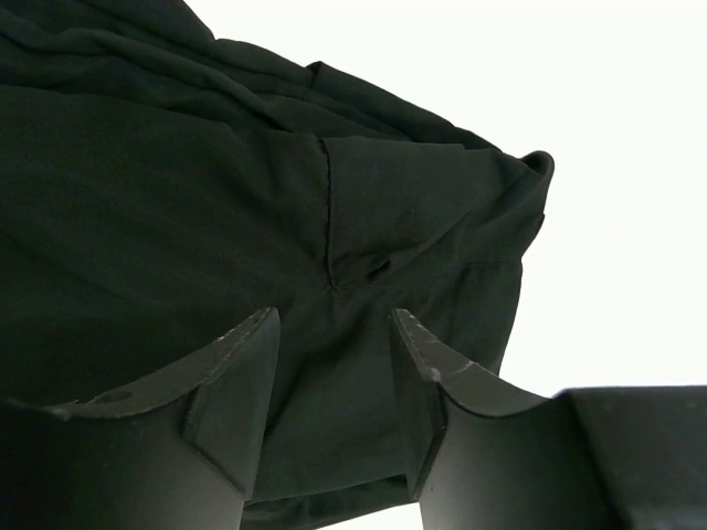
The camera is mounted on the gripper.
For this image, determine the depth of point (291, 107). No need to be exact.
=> roughly 21 cm
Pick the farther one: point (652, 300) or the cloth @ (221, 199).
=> point (652, 300)
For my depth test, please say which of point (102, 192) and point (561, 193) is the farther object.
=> point (561, 193)
